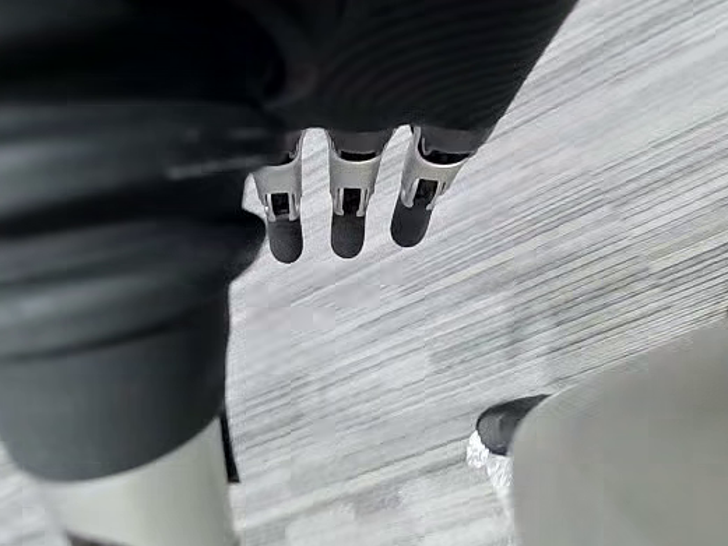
Need depth of the point at (373, 157) from the camera. Report lengths in meters. Roughly is fine. Digits only.
0.12
Does the point at (597, 183) lie beyond 0.9 metres of the camera? (yes/no)
No.
What depth does the camera see the point at (704, 317) at? Report lengths in meters. Roughly is fine. Digits only.
0.51
Is the point at (672, 300) further back in the scene than the point at (204, 425)? (yes/no)
Yes.
What's the distance to the point at (676, 190) from the camera position? Report lengths in meters. Roughly is fine. Digits only.
0.54
Please tell me the depth of the point at (393, 259) as seen from the camera. Report lengths in meters. Roughly is fine. Digits only.
0.61
How much is the distance from the point at (204, 425) to the point at (704, 317)? Report lengths in meters. Roughly is fine. Digits only.
0.60
Measure the point at (672, 300) to the point at (373, 157), straight line. Report lengths in meters. Roughly is fine. Digits only.
0.54
